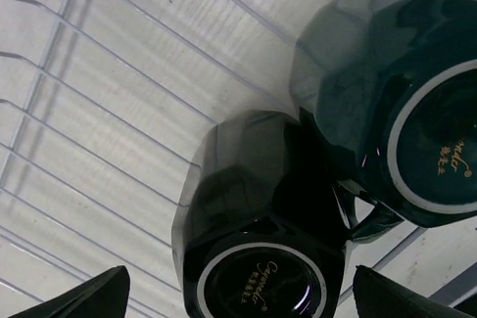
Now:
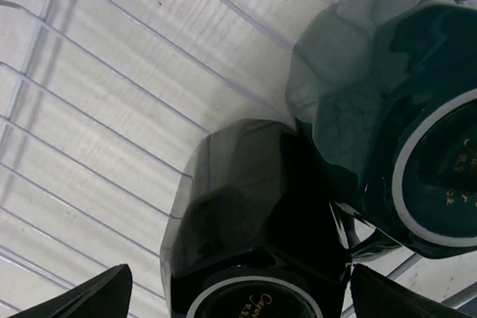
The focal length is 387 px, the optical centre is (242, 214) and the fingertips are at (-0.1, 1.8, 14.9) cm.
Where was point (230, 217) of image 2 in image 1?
[237, 192]
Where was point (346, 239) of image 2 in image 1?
[347, 217]
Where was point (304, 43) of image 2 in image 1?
[306, 37]
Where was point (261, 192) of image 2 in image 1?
[265, 172]
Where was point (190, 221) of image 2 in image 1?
[199, 199]
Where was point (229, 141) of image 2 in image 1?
[235, 130]
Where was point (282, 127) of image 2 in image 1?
[286, 118]
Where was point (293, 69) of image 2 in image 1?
[296, 63]
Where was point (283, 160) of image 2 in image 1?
[287, 144]
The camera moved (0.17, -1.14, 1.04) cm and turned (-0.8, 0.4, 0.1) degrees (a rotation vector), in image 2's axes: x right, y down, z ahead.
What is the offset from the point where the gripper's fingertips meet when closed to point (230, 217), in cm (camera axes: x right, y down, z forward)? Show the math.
Match in image 1: (237, 192)
Lens distortion: small
Without the rotation = (237, 192) rotated by (0.8, -0.4, -0.1) degrees = (234, 187)
Parallax in y = 187 - 217 = -30 px
Pixels from centre = 187 - 214 = -27 px
Depth = (focal length × move down - pixels from centre × move ahead) / parallax = (387 × (-1.14) - (-27) × 1.04) / (-30) = (-441.18 - (-28.08)) / (-30) = -413.1 / (-30) = 13.8 cm
Right of the camera = (x - centre x) × depth / focal length = (230 - 242) × 13.8 / 387 = -0.4 cm
Down from the camera = (y - centre y) × depth / focal length = (217 - 214) × 13.8 / 387 = 0.1 cm
From the fingertips = (right, down, depth) - fingertips = (-0.4, 0.1, 13.8) - (-0.1, 1.8, 14.9) = (-0.3, -1.7, -1.1) cm
Between the fingers? no
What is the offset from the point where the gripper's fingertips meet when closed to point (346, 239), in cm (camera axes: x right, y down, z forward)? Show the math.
Match in image 1: (347, 217)
Lens distortion: small
Without the rotation = (347, 217) rotated by (0.8, -0.4, -0.1) degrees = (344, 211)
Parallax in y = 211 - 239 = -28 px
Pixels from centre = 211 - 214 = -3 px
Depth = (focal length × move down - pixels from centre × move ahead) / parallax = (387 × (-1.14) - (-3) × 1.04) / (-28) = (-441.18 - (-3.12)) / (-28) = -438.06 / (-28) = 15.6 cm
Right of the camera = (x - centre x) × depth / focal length = (346 - 242) × 15.6 / 387 = 4.2 cm
Down from the camera = (y - centre y) × depth / focal length = (239 - 214) × 15.6 / 387 = 1.0 cm
From the fingertips = (right, down, depth) - fingertips = (4.2, 1.0, 15.6) - (-0.1, 1.8, 14.9) = (4.3, -0.8, 0.7) cm
Between the fingers? maybe
